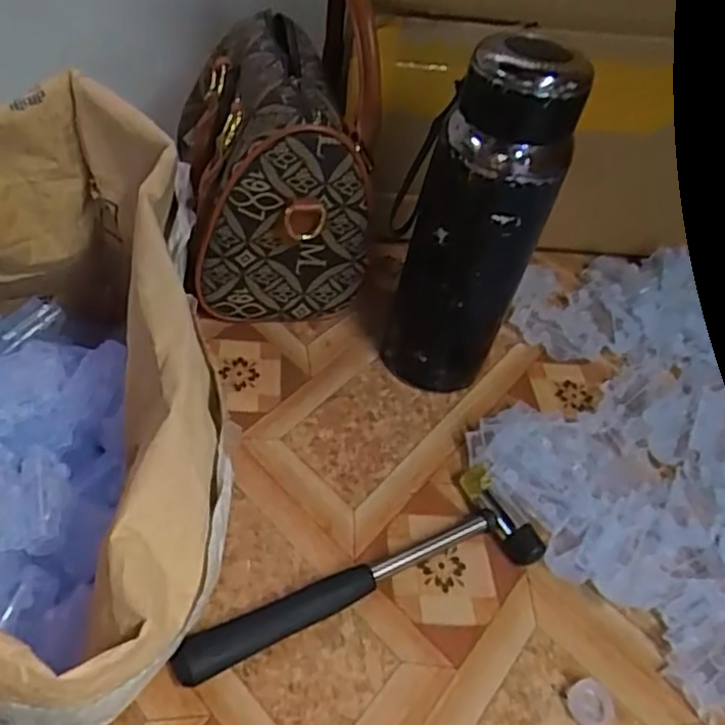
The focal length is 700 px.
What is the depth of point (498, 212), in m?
0.40
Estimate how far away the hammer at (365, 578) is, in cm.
37.3
